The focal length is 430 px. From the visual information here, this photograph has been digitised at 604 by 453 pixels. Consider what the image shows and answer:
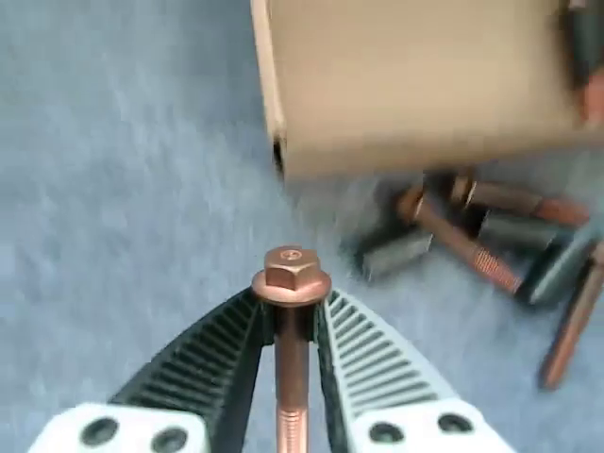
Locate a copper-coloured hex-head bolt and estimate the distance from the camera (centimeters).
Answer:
(291, 354), 11.3 centimeters

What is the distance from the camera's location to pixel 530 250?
0.196m

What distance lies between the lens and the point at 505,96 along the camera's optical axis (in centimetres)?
21.4

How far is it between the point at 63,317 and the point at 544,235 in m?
0.234

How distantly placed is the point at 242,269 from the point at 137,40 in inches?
5.15

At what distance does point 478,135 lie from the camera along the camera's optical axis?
0.168 metres

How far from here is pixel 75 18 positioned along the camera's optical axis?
22.3cm

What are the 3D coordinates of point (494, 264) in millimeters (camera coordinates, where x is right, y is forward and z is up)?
(93, 208, -19)

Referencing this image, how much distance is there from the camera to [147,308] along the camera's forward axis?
215 millimetres

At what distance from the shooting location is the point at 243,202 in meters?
0.218

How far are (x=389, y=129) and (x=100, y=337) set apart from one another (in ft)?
0.585

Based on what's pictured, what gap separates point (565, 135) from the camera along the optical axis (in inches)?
7.10

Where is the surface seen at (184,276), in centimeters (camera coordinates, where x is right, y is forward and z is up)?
(-6.0, 21.6, -2.6)

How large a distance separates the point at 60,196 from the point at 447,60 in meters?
0.208

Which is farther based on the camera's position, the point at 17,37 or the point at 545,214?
the point at 17,37

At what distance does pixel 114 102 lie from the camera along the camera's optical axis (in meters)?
0.221
